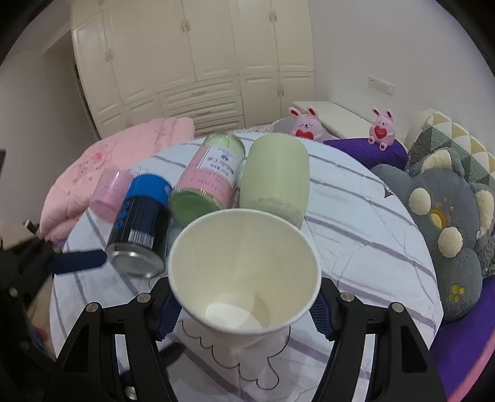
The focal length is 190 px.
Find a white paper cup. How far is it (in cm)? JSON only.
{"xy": [244, 271], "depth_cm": 12.8}
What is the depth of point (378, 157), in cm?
56.3
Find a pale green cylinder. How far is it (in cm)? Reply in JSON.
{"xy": [275, 177], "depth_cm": 17.3}
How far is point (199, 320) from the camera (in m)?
0.065
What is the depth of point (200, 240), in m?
0.105
